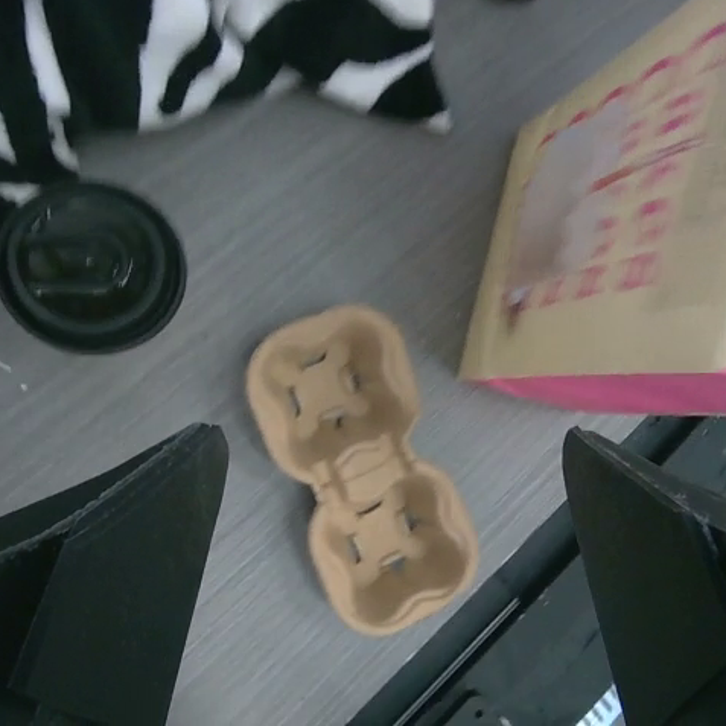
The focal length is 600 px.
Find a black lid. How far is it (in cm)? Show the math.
Pixel: (89, 262)
Endpoints: (90, 183), (90, 352)
Span in the image = 352 - 183 = 169 px
Actual span ≈ 8.4 cm
Depth = focal length × actual span / span in the image = 600 × 8.4 / 169 = 29.8 cm
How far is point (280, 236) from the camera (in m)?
0.420
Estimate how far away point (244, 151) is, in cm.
41.4
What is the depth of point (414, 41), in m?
0.419
